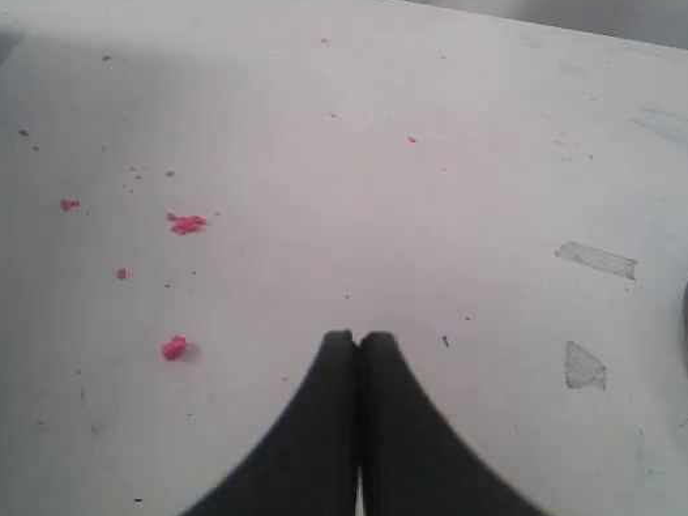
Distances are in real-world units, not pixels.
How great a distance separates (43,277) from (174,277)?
0.06m

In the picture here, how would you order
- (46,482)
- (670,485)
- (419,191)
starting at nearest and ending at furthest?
1. (46,482)
2. (670,485)
3. (419,191)

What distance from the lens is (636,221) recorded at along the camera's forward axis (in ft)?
1.47

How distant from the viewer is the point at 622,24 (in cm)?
74.6

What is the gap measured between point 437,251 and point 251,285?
11.6cm

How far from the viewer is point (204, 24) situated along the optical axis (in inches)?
21.86

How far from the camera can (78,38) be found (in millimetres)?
493

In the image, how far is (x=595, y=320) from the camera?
365mm

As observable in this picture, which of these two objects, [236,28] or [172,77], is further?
[236,28]

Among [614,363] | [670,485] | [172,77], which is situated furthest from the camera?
[172,77]

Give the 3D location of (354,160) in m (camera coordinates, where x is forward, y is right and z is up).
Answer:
(0.439, 0.007, 0.068)

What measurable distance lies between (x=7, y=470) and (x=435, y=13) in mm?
588

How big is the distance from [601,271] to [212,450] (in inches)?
10.15

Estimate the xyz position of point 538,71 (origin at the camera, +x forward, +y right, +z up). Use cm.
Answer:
(60.7, 18.7, 18.0)

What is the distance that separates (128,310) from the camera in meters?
0.31

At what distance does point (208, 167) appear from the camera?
0.40 meters

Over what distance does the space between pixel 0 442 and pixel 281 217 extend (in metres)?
0.18

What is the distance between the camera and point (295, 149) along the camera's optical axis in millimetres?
435

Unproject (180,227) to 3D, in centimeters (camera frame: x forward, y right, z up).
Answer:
(35.8, -9.1, 1.7)

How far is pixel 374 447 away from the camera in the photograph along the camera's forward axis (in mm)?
84

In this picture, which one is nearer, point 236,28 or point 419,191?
point 419,191

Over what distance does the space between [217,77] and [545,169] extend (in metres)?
0.26

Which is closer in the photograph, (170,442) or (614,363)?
(170,442)
